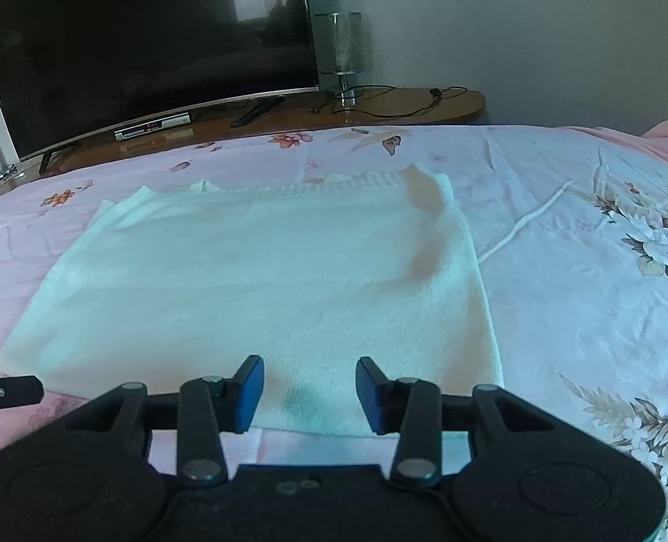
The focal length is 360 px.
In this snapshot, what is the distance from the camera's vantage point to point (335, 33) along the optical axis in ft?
2.955

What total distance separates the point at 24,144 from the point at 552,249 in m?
1.593

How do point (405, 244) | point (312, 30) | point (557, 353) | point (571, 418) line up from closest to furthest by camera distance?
point (571, 418), point (557, 353), point (405, 244), point (312, 30)

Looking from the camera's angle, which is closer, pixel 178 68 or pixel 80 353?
pixel 80 353

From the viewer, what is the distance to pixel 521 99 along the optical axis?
3.497ft

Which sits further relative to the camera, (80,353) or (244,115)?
(244,115)

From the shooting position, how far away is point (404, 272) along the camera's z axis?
259mm

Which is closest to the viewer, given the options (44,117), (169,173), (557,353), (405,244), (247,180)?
(557,353)

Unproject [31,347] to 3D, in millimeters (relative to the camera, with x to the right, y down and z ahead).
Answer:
(-248, 62, 219)

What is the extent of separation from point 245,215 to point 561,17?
132.2cm

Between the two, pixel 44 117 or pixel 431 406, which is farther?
pixel 44 117

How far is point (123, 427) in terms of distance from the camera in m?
0.065

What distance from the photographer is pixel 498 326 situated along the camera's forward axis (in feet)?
0.725

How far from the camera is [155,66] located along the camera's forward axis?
0.845 m

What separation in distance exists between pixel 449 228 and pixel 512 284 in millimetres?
66

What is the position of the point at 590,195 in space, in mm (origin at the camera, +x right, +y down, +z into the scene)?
(308, -91, 351)

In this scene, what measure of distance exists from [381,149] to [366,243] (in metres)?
0.227

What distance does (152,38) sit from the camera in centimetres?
78.6

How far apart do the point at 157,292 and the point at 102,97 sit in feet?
3.369

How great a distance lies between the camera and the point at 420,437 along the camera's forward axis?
68mm

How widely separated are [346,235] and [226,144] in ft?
1.131

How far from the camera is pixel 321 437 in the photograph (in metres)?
0.169

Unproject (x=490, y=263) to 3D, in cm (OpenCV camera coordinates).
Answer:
(12.4, -0.6, 27.2)
